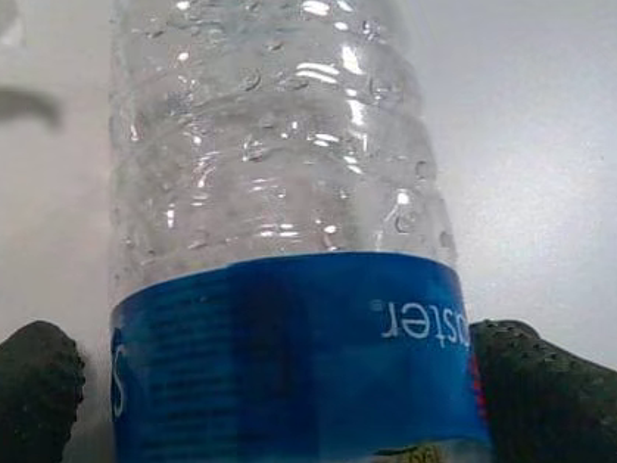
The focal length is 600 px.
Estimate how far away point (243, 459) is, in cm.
7.3
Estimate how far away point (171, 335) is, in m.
0.080
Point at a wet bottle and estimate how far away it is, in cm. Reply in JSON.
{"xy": [289, 333], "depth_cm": 7.5}
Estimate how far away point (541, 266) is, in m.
0.128
